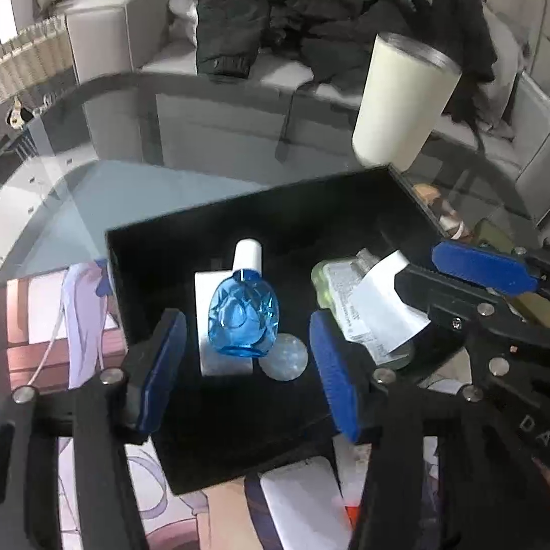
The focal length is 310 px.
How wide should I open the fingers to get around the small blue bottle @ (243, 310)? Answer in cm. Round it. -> I'd put it at 3 cm.
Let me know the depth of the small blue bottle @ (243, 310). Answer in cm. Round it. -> Depth: 13 cm.
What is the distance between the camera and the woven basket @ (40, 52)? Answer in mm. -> 640 mm, roughly.
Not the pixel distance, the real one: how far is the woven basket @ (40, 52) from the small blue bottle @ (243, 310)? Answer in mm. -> I'd say 972 mm.
